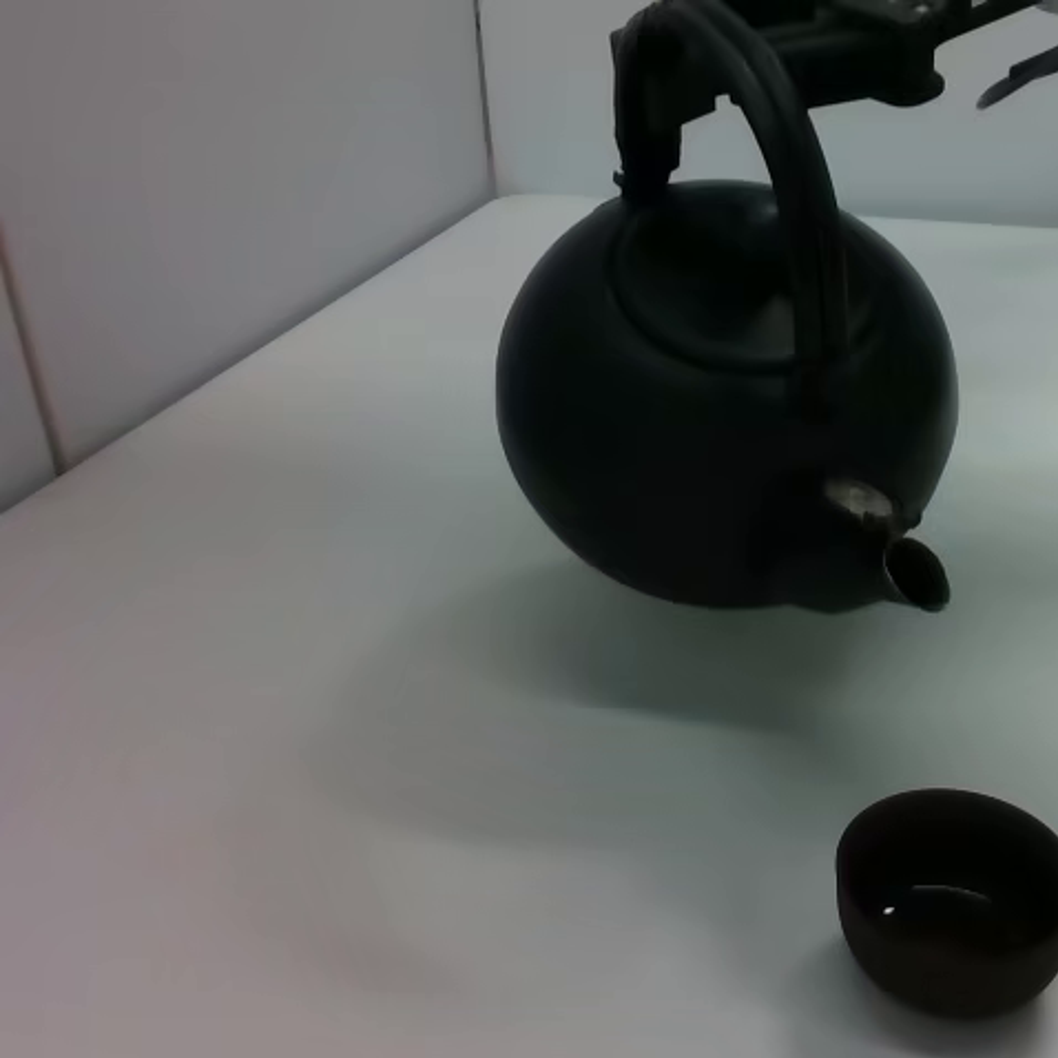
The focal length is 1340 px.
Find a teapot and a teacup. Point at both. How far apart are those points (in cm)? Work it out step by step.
Teapot: at (720, 399), depth ≈ 32.7 cm
Teacup: at (957, 897), depth ≈ 31.7 cm
Difference in the image plane ≈ 13.0 cm
Depth difference = 32.7 - 31.7 = 1.0 cm
Straight-line distance = √(difference in the image plane² + depth difference²) = √(13.0² + 1.0²) = 13.0 cm
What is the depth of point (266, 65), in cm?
61.9
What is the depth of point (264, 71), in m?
0.618
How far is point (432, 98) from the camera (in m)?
0.771
